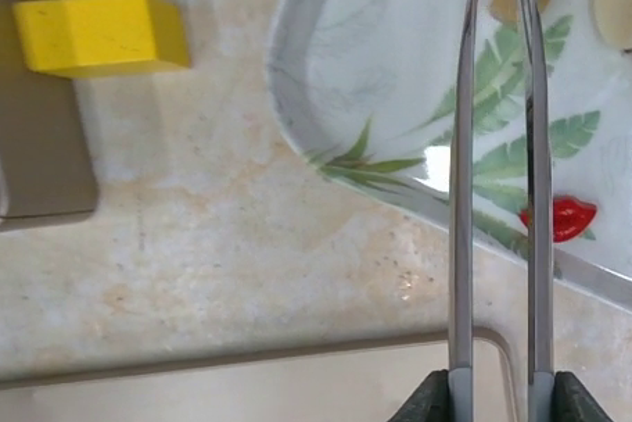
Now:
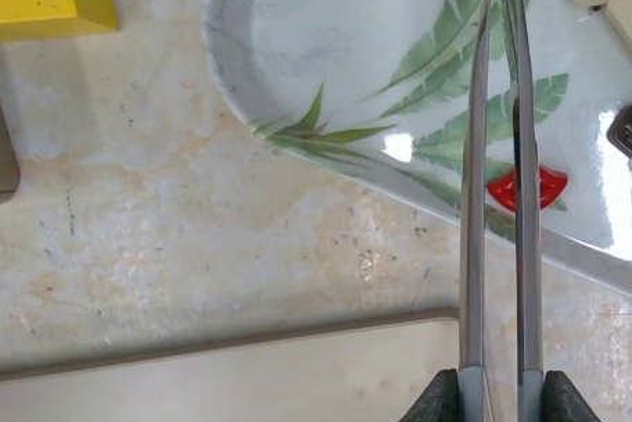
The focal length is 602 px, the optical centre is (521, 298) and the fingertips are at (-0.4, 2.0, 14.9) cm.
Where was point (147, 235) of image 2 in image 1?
[207, 252]
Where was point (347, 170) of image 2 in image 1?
[389, 198]
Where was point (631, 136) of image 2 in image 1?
out of view
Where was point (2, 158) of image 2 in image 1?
[83, 182]
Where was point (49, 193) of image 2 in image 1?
[123, 213]
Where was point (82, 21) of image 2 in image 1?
[159, 62]
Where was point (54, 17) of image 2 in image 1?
[136, 59]
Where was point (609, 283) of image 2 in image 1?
out of view
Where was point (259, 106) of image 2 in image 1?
[312, 138]
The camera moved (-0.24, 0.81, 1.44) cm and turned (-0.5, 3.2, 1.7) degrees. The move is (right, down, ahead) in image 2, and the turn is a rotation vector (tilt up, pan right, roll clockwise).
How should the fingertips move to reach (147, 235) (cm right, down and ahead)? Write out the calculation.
In image 1: (207, 252)
Lens distortion: small, but the point shifts too little to triangulate reliably
Estimated depth ≈ 24.8 cm
Right of the camera ≈ -15.6 cm
Down from the camera ≈ -2.6 cm
Offset = (right, down, depth) − fingertips = (-15.6, -2.6, 24.8) − (-0.4, 2.0, 14.9) = (-15.2, -4.6, 9.9) cm
Between the fingers? no
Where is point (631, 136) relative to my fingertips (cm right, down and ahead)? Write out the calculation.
In image 1: out of view, so can't triangulate
Estimated depth ≈ 24.3 cm
Right of the camera = (x − centre x) × depth ÷ focal length = (631 − 521) × 24.3 ÷ 602 = 4.4 cm
Down from the camera = (y − centre y) × depth ÷ focal length = (136 − 298) × 24.3 ÷ 602 = -6.5 cm
Offset = (right, down, depth) − fingertips = (4.4, -6.5, 24.3) − (-0.4, 2.0, 14.9) = (4.8, -8.5, 9.4) cm
Between the fingers? no
